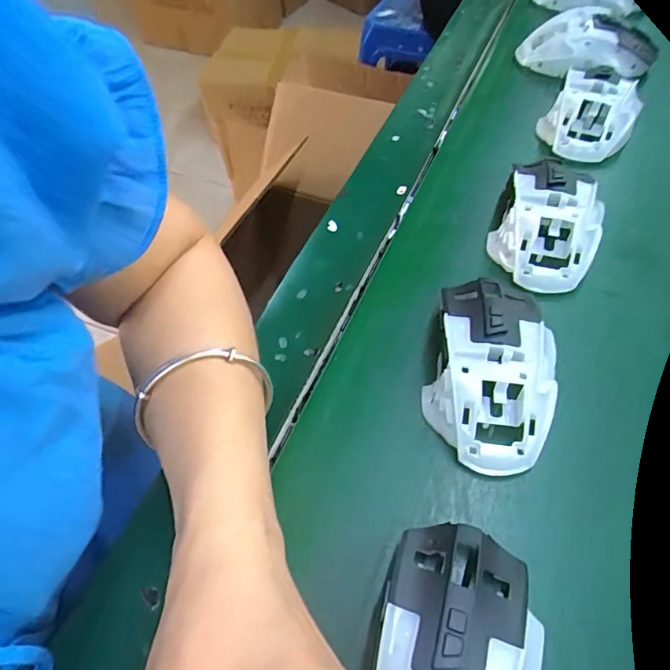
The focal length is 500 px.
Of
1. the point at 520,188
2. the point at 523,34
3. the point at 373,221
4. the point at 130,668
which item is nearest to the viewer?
the point at 130,668

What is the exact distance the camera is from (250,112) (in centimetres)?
137.7

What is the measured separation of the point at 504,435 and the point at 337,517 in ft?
0.31

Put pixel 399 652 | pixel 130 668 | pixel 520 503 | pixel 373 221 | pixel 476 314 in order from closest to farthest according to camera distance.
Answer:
1. pixel 399 652
2. pixel 130 668
3. pixel 520 503
4. pixel 476 314
5. pixel 373 221

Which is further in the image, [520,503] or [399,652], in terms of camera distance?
[520,503]

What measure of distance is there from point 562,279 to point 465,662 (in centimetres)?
22.1

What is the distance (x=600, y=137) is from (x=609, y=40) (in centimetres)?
11.5

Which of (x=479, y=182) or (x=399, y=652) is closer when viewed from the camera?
(x=399, y=652)

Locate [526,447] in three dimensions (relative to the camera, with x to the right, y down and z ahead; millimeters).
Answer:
(95, 56, 249)

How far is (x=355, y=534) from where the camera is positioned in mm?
242

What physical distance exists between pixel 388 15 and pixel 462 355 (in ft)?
3.64

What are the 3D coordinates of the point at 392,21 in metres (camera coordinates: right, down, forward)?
(0.126, -0.693, 1.106)

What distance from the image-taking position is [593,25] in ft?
1.41

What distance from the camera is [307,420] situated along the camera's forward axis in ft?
0.90

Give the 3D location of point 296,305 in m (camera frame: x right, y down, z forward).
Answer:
(-0.025, -0.019, 0.322)

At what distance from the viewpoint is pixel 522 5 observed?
533mm

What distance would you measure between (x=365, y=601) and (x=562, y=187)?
26.6cm

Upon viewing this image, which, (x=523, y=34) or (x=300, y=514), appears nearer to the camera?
(x=300, y=514)

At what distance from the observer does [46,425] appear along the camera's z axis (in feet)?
0.59

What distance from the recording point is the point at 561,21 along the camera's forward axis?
447 millimetres

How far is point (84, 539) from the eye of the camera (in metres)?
0.20

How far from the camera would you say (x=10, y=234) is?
0.14 metres

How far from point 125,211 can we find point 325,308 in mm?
136
